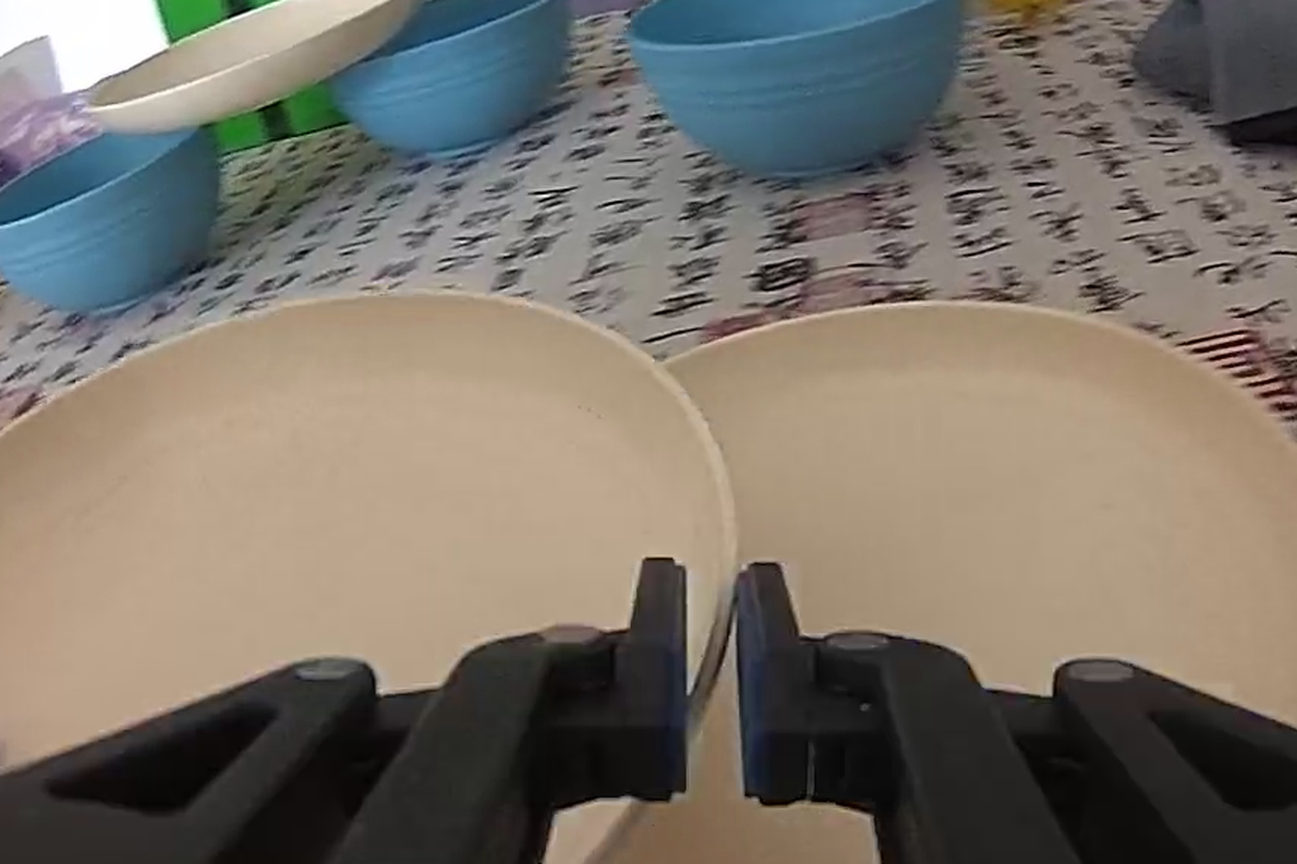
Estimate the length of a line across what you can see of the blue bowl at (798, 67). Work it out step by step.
Physical size ≈ 12.1 cm
Opposite edges: (658, 97), (962, 33)
Size in pixels = √((962 − 658)² + (97 − 33)²) = 311 px
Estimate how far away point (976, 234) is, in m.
0.385
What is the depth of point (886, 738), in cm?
8.7
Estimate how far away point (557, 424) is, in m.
0.210
